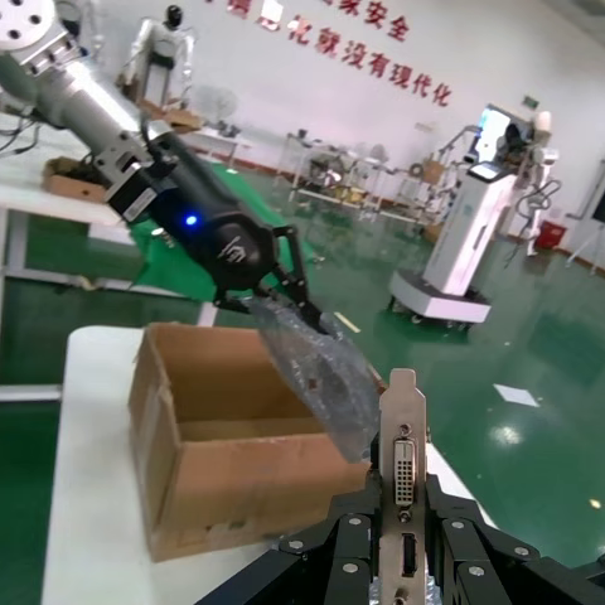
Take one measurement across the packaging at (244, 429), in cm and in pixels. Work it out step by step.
Actual size ~ 28.5 cm
Edge pixels: (228, 328), (263, 538)
Size in the image = sqrt((263 - 228)**2 + (538 - 328)**2) = 213 px
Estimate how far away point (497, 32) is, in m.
6.257
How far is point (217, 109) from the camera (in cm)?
539.8
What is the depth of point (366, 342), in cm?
301.6
